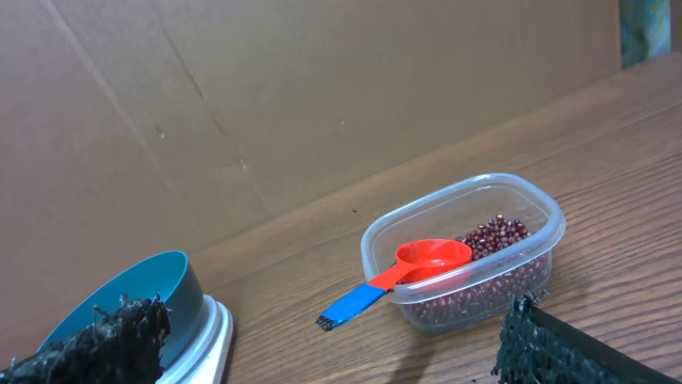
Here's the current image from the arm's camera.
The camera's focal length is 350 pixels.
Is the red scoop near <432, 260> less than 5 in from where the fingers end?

no

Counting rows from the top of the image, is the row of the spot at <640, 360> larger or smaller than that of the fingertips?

The row number is larger for the spot at <640, 360>.

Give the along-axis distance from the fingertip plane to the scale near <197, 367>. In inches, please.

Approx. 6.5 in.

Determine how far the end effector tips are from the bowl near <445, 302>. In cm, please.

Around 18.9 cm, I'd say.

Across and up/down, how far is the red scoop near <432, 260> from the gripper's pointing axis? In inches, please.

In gripper coordinates, pointing the fingers straight at the red scoop near <432, 260> calls for a shift of 3.3 in to the right and 4.5 in down.

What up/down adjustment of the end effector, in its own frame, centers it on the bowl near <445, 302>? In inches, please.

The gripper's vertical error to the bowl near <445, 302>, expressed in its own frame, is 4.4 in down.

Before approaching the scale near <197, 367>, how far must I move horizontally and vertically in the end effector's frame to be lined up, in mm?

The alignment correction needed for the scale near <197, 367> in gripper coordinates is 141 mm to the left and 232 mm down.

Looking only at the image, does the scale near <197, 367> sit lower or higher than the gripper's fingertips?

In the image, the scale near <197, 367> appears lower than the gripper's fingertips.

